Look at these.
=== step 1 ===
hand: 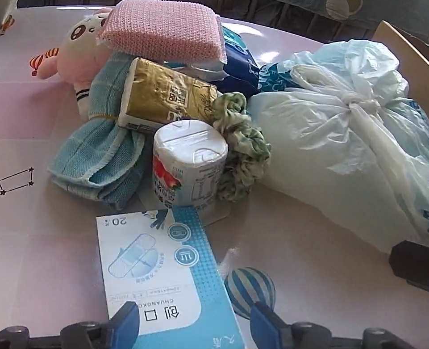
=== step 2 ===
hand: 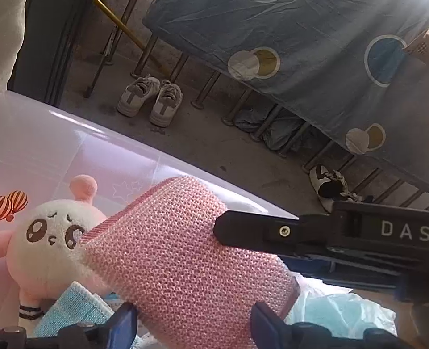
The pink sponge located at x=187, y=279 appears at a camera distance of 13.5 cm.
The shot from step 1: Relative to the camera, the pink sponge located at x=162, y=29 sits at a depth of 26.1 cm.
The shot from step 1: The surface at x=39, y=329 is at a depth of 16.3 cm.
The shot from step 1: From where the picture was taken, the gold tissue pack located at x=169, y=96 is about 24.3 cm away.
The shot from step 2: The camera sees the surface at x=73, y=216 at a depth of 22.7 cm.
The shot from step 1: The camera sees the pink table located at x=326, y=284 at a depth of 23.7 cm.
